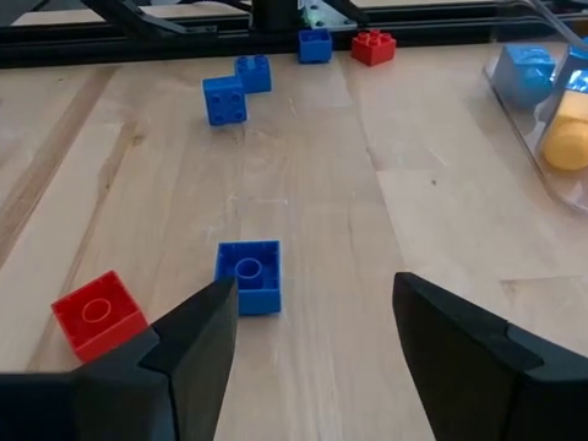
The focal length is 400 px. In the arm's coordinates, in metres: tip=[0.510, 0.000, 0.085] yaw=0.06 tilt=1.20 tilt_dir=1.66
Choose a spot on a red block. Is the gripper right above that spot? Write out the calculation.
Red block: pixel (99, 316)
Going straight down, the gripper lands at: (319, 416)
Gap right in the picture ≈ -0.099 m
Gap up in the picture ≈ 0.038 m
Picture right, in the arm's axes = (cos(yaw), sin(yaw)) = (cos(0.06), sin(0.06)) = (0.998, 0.060)
Picture up, in the arm's axes = (-sin(yaw), cos(yaw)) = (-0.060, 0.998)
Move = gap right · picture right + gap up · picture up = -0.099 · (0.998, 0.060) + 0.038 · (-0.060, 0.998) = (-0.101, 0.032) m
Target = tip + move = (0.510, 0.000) + (-0.101, 0.032) = (0.409, 0.032) m
Length of the move = √((-0.101)² + 0.032²) = 0.106 m
Lined up (within 0.02 m)? 0.106 ≥ 0.02, so no
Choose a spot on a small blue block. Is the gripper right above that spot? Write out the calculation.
Small blue block: pixel (251, 66)
Going straight down, the gripper lands at: (319, 416)
Gap right in the picture ≈ -0.041 m
Gap up in the picture ≈ 0.302 m
Picture right, in the arm's axes = (cos(yaw), sin(yaw)) = (cos(0.06), sin(0.06)) = (0.998, 0.060)
Picture up, in the arm's axes = (-sin(yaw), cos(yaw)) = (-0.060, 0.998)
Move = gap right · picture right + gap up · picture up = -0.041 · (0.998, 0.060) + 0.302 · (-0.060, 0.998) = (-0.059, 0.299) m
Target = tip + move = (0.510, 0.000) + (-0.059, 0.299) = (0.451, 0.299) m
Length of the move = √((-0.059)² + 0.299²) = 0.305 m
Lined up (within 0.02 m)? 0.305 ≥ 0.02, so no
